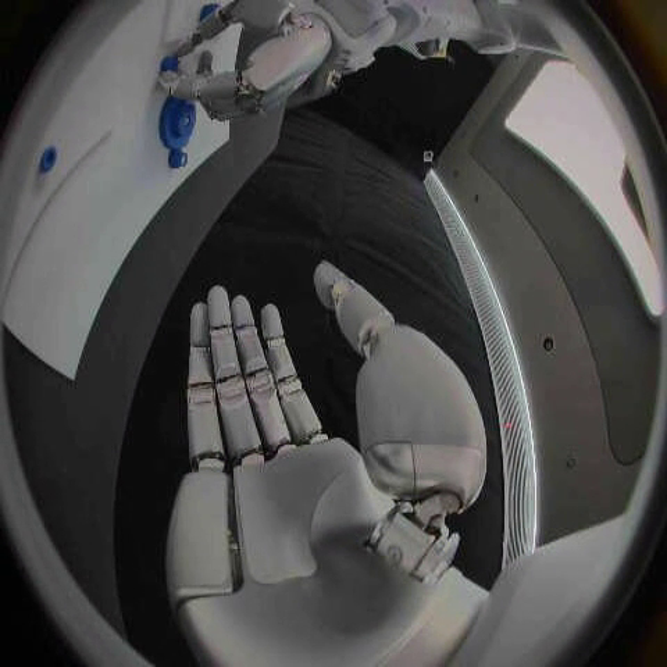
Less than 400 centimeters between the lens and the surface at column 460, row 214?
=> yes
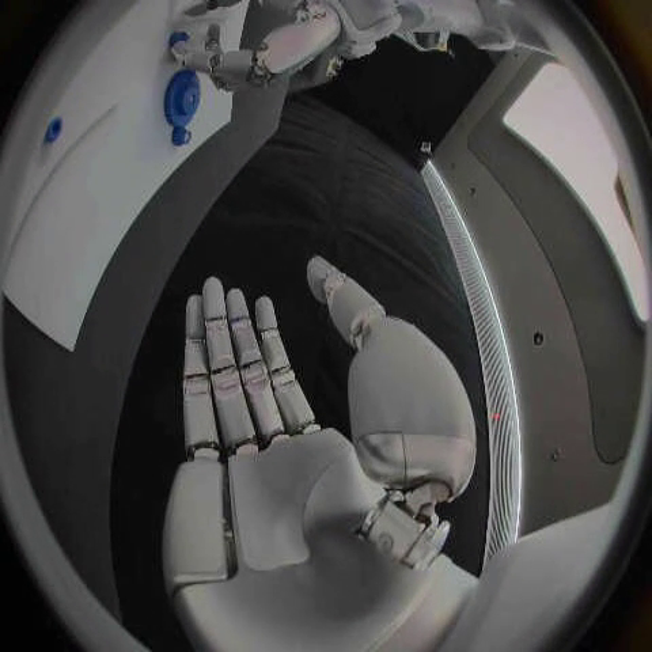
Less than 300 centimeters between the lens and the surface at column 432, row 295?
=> yes
